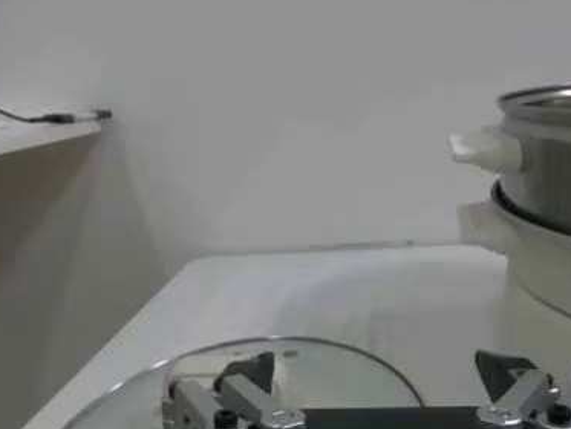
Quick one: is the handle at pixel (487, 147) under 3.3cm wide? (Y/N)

N.

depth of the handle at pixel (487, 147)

~0.339m.

